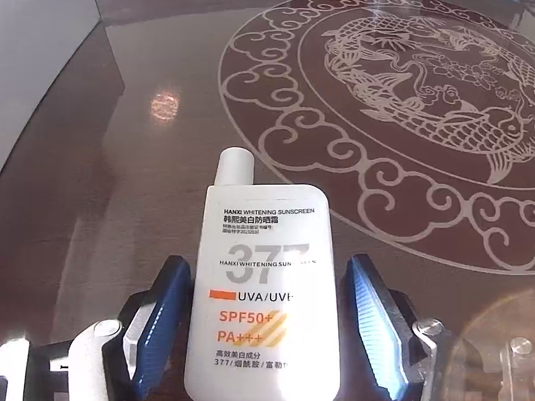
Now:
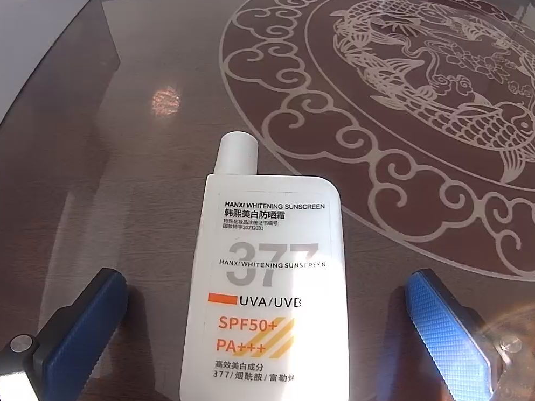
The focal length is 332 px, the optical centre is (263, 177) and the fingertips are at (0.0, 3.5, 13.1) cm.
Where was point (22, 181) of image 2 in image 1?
[36, 198]
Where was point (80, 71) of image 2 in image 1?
[87, 97]
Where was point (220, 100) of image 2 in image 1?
[219, 120]
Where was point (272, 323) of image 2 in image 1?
[268, 316]
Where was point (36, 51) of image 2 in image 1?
[45, 79]
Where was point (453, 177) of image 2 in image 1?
[439, 181]
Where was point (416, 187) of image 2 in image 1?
[404, 191]
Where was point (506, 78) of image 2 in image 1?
[493, 84]
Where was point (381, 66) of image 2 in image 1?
[370, 81]
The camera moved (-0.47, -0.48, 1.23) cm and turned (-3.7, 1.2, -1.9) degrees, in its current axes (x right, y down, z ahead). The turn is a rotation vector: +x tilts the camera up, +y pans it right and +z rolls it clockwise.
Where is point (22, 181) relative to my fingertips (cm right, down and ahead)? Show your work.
Same point in image 1: (36, 198)
Lens distortion: too large to triangulate
Depth by eye ≈ 14.1 cm
Right of the camera ≈ -12.7 cm
Down from the camera ≈ 0.2 cm
From the fingertips = (right, down, depth) − fingertips = (-12.7, 0.2, 14.1) − (0.0, 3.5, 13.1) = (-12.7, -3.3, 1.0) cm
Between the fingers? no
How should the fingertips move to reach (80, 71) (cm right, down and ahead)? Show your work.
Same point in image 1: (87, 97)
Lens distortion: too large to triangulate
Depth by eye ≈ 19.3 cm
Right of the camera ≈ -12.5 cm
Down from the camera ≈ -7.2 cm
From the fingertips = (right, down, depth) − fingertips = (-12.5, -7.2, 19.3) − (0.0, 3.5, 13.1) = (-12.5, -10.7, 6.2) cm
Between the fingers? no
